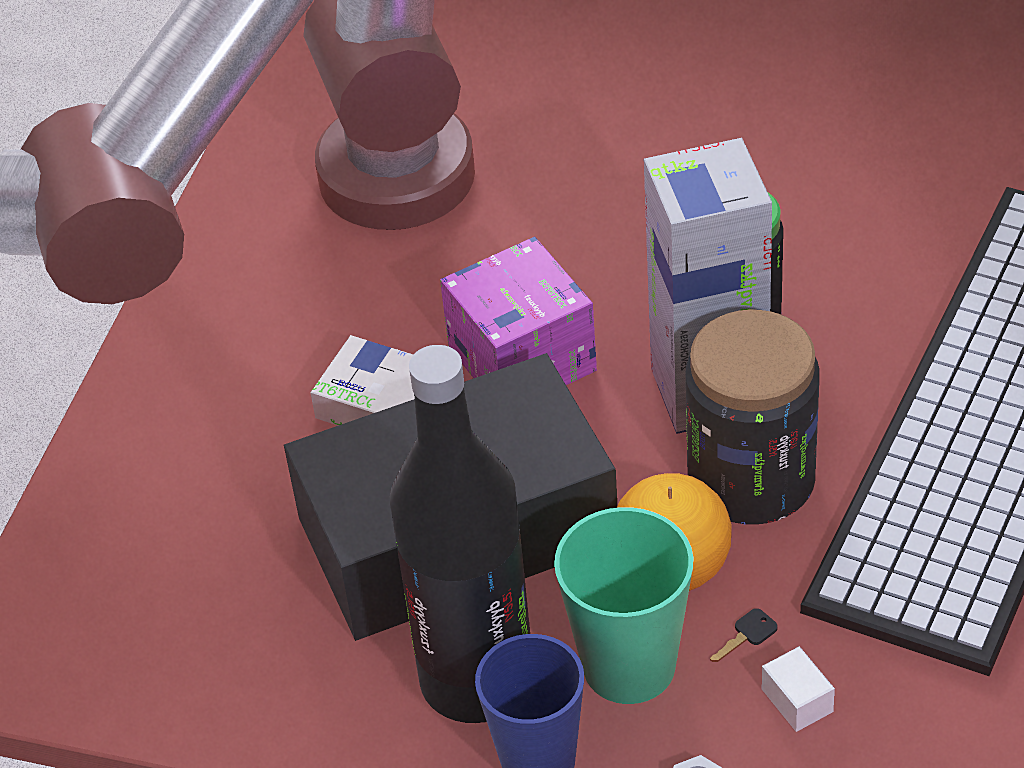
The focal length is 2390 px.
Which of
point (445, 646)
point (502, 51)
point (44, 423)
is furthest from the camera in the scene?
point (44, 423)

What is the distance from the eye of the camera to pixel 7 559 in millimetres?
1665

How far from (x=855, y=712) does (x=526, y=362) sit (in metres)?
0.329

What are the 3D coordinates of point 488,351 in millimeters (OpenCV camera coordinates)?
(-17, -23, 1690)

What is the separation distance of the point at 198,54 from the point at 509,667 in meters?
0.466

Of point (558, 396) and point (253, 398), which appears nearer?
point (558, 396)

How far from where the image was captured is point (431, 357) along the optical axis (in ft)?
4.441

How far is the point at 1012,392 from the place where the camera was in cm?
168.4

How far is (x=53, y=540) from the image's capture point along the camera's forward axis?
5.490 feet

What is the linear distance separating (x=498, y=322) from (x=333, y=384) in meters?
0.130

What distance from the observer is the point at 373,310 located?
5.921 feet

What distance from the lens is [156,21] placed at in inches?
119.83

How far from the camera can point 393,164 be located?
184.2cm

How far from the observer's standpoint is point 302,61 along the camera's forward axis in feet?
6.589

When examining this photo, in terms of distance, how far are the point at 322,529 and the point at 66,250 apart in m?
0.255

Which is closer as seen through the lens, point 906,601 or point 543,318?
point 906,601

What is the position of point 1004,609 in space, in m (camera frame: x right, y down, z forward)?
(0.322, 0.147, 1.562)
